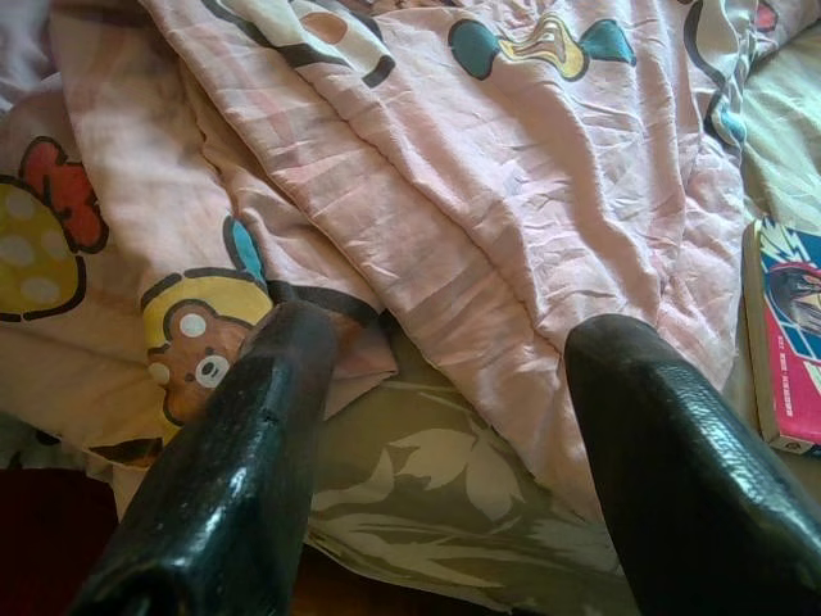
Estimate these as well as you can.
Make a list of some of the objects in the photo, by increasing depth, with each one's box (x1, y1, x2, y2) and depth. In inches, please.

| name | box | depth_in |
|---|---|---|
| pink cartoon blanket | [0, 0, 821, 516] | 11.7 |
| book | [744, 218, 821, 457] | 12.7 |

